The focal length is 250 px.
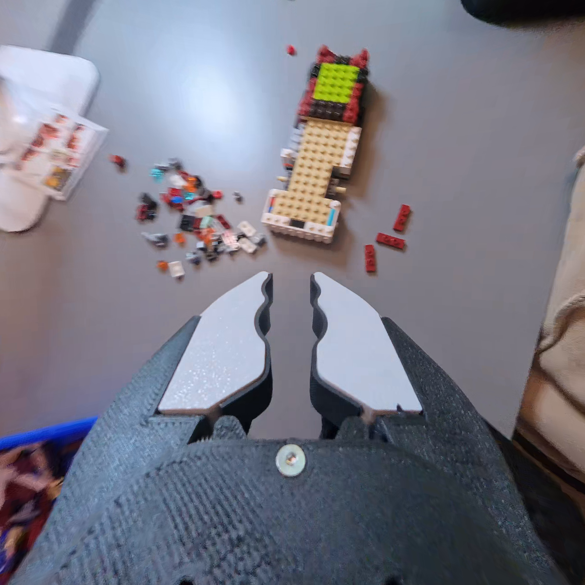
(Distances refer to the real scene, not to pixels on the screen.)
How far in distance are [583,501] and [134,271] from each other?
1.735ft

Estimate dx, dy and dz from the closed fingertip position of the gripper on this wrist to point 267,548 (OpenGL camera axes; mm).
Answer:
(-3, -50, 105)

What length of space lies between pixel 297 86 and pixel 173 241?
0.21 m

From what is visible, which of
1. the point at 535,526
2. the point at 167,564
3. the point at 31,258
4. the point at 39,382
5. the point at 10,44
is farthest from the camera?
the point at 10,44

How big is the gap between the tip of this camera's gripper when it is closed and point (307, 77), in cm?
24.5

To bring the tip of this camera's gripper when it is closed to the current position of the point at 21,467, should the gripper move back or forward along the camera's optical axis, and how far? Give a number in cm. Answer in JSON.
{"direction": "forward", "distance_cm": 9.3}

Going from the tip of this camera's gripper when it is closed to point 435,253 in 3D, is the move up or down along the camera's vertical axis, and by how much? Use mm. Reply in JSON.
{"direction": "up", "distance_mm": 25}

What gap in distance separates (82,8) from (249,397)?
527 millimetres

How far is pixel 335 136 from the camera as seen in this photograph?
0.22m

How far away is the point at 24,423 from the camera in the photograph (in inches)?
9.83

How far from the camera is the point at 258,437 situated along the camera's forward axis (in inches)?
8.57

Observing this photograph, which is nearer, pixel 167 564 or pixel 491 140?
pixel 167 564

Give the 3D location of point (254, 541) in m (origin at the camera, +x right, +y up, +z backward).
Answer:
(-0.006, -0.040, -0.040)

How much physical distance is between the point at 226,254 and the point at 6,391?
27.4 cm

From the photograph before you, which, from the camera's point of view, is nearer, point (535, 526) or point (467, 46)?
point (535, 526)

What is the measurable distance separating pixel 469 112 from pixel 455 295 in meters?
0.17

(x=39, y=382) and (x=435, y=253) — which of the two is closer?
(x=435, y=253)

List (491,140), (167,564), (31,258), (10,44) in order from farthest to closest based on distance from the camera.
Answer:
(10,44) → (31,258) → (491,140) → (167,564)

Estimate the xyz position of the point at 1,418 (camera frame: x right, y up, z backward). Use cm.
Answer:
(-30.1, -13.0, -25.4)

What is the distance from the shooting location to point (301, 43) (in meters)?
0.26

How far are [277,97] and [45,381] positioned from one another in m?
0.38

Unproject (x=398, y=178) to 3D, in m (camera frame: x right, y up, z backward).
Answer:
(0.100, 0.107, -0.231)

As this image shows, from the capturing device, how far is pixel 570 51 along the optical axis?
8.82 inches

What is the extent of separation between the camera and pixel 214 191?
0.839ft

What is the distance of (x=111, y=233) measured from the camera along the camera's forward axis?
266 mm

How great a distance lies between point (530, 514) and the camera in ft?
0.55

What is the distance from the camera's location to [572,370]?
17.8 cm
